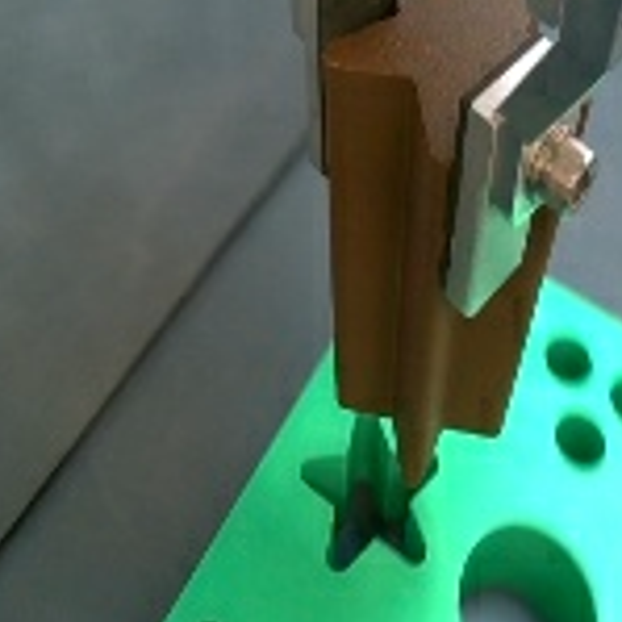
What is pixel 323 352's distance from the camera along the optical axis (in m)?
0.352

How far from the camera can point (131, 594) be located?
11.53 inches

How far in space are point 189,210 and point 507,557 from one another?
0.216 metres

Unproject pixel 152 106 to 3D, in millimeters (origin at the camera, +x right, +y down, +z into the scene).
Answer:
(-83, -81, 354)

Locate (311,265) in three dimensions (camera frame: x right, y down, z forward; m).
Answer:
(0.001, -0.020, 0.381)

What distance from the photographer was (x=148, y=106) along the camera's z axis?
0.353 metres

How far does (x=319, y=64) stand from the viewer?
137 millimetres

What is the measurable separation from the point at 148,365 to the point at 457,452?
0.170 metres

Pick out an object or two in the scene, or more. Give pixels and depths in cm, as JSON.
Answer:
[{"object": "green board", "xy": [244, 615], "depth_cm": 24.0}]

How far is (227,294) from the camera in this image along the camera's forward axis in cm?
37.3

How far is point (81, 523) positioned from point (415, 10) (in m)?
0.244

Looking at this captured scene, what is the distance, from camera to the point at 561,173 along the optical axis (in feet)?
0.347

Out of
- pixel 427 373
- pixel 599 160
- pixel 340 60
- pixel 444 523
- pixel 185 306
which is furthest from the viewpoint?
pixel 599 160

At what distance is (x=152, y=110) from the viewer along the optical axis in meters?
0.354

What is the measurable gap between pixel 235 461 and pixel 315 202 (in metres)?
0.139

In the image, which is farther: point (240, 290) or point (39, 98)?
point (240, 290)

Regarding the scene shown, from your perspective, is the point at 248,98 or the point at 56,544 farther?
the point at 248,98

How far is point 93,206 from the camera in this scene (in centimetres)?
33.4
